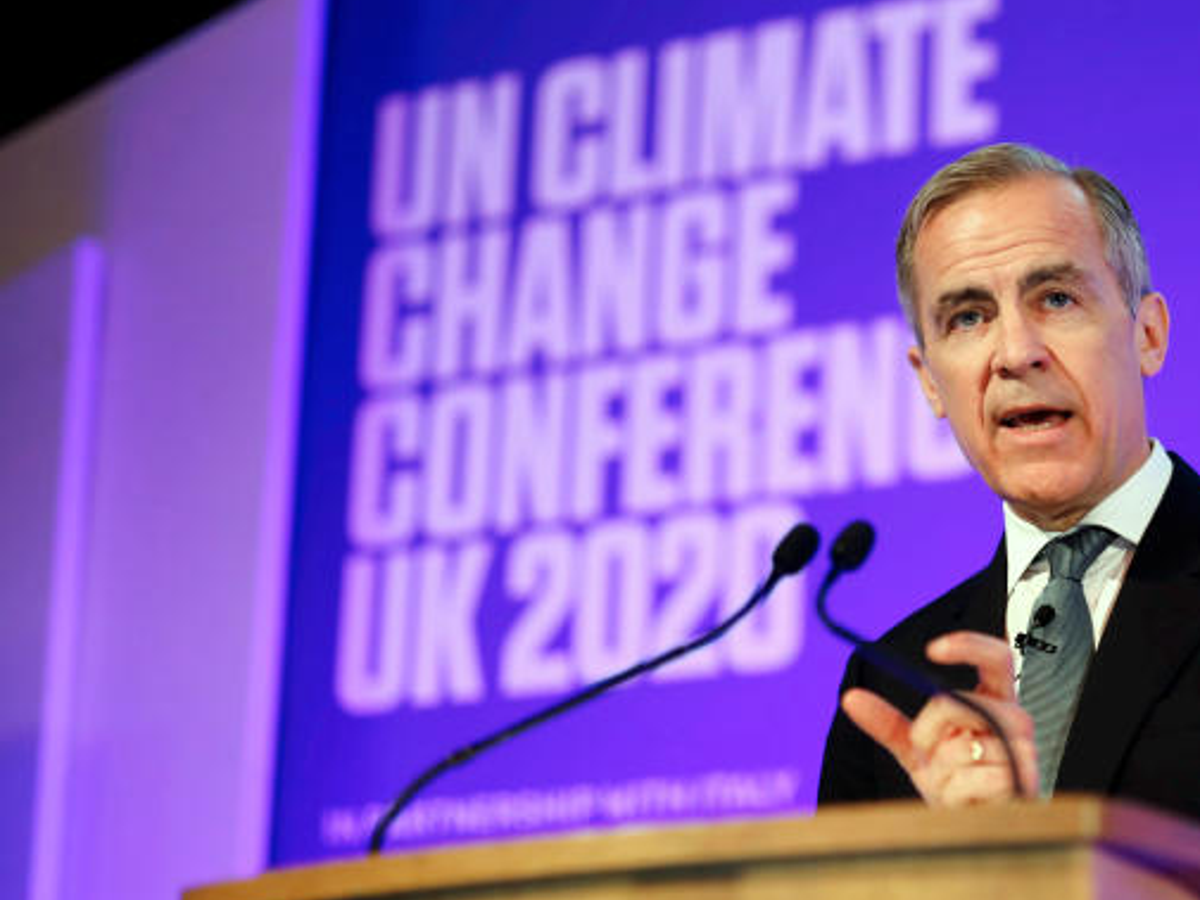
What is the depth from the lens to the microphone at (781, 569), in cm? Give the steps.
Edges: (368, 838), (820, 540)
Physical size across the line of sight ≈ 29.6 cm
Apparent size = √((820 - 368)² + (838 - 540)²) = 541 px
Focal length ≈ 6210 px
Depth = focal length × physical size / apparent size = 6210 × 29.6 / 541 = 339.8 cm
